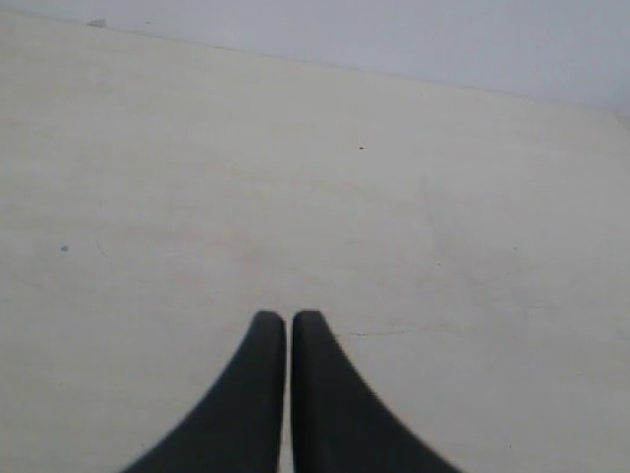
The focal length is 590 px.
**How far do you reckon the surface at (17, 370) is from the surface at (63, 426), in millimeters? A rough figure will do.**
approx. 42 mm

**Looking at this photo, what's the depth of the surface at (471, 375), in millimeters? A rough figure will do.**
approx. 349 mm

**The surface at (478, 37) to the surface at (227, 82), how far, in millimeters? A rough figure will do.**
approx. 274 mm

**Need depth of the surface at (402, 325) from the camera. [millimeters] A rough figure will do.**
approx. 368 mm

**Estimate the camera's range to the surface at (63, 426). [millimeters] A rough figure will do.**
approx. 279 mm

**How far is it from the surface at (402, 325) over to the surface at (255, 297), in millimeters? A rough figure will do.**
approx. 92 mm

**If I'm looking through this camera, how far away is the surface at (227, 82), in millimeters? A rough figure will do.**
approx. 585 mm

